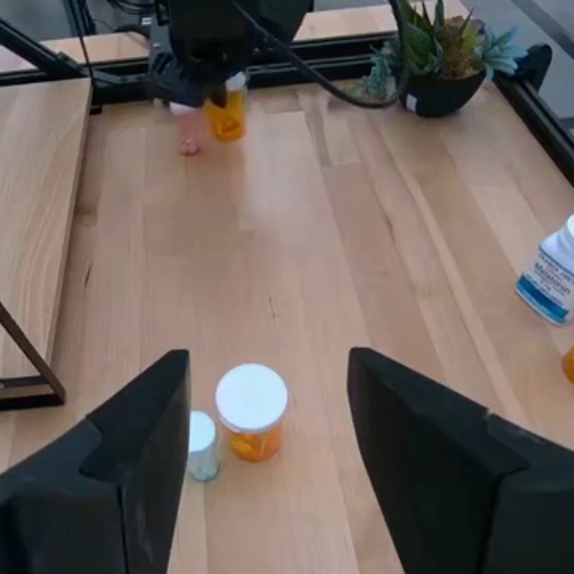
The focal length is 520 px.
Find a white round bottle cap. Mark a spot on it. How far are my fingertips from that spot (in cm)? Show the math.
Where the fingertips would meet: at (277, 371), depth ≈ 10.9 cm
White round bottle cap: at (203, 428), depth ≈ 31.8 cm
Ahead = object depth - fingertip depth = 31.8 - 10.9 = 20.9 cm
Right of the fingertips ≈ -2.6 cm
Down from the fingertips ≈ 7.1 cm
Total distance = sqrt(ahead^2 + right^2 + down^2) = sqrt(20.9^2 + (-2.6)^2 + 7.1^2) = 22.2 cm
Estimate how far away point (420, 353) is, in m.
0.408
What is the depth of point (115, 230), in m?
0.519
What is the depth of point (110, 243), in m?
0.509
